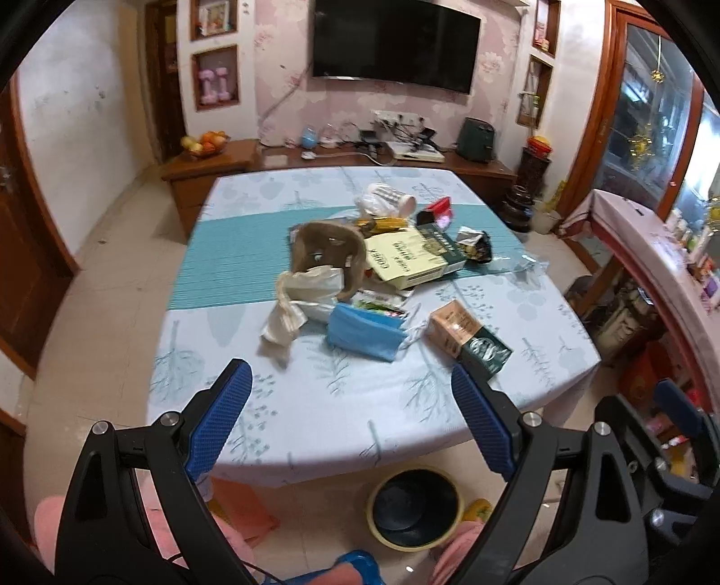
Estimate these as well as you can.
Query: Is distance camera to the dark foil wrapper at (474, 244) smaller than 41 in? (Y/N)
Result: Y
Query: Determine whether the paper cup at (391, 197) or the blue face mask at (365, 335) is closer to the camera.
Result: The blue face mask is closest.
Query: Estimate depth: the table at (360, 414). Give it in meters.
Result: Roughly 0.271 m.
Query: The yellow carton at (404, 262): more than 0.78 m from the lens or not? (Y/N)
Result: N
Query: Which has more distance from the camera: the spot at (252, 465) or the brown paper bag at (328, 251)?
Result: I think the brown paper bag at (328, 251).
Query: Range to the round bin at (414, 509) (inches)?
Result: Looks like 25.1 in.
